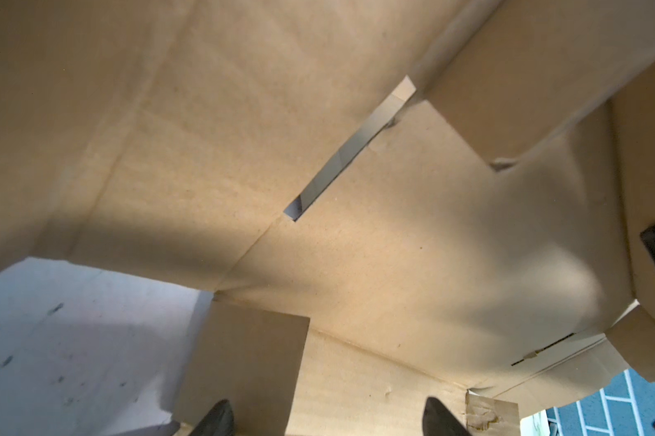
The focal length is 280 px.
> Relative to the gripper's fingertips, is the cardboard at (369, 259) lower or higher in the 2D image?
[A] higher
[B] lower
A
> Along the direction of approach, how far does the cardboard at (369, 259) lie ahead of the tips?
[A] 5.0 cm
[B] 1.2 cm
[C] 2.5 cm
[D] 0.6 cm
A
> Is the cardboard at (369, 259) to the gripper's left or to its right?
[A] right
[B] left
A
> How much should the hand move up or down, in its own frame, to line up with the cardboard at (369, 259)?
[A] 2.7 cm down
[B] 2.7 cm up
B
